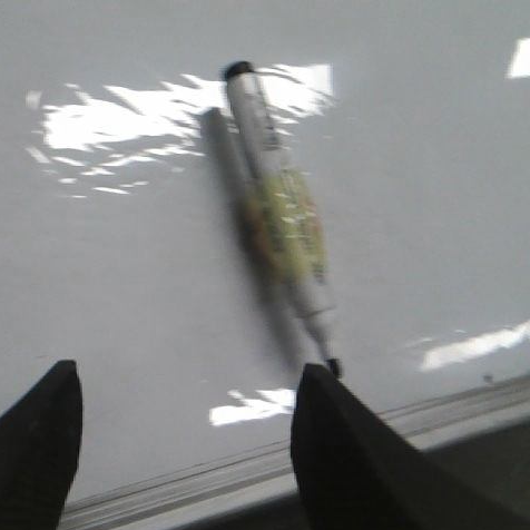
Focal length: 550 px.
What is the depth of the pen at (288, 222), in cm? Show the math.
True span ≈ 13.1 cm
Edge pixels: (235, 62), (339, 375)
Span in the image = √((339 - 235)² + (375 - 62)²) = 330 px
Distance = focal length × true span / span in the image = 550 × 13.1 / 330 = 21.8 cm
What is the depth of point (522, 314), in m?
0.253
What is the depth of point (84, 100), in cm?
22.7
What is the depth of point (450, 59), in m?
0.274
